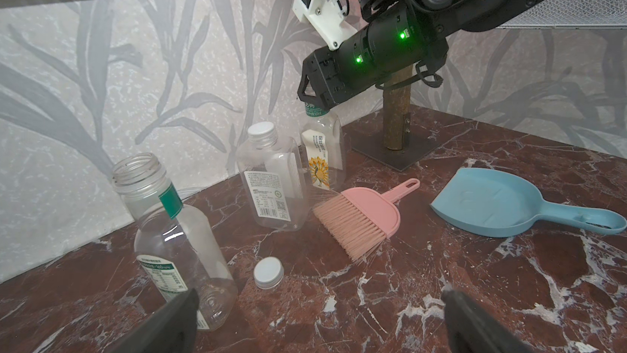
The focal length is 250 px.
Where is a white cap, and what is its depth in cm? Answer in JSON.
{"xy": [269, 271], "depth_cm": 34.4}
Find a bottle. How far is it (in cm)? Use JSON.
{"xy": [269, 156], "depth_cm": 35.3}
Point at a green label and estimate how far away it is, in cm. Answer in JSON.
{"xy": [171, 202], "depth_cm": 24.1}
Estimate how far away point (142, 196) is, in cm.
22.1
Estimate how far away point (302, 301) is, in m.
0.315
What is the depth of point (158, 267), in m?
0.242
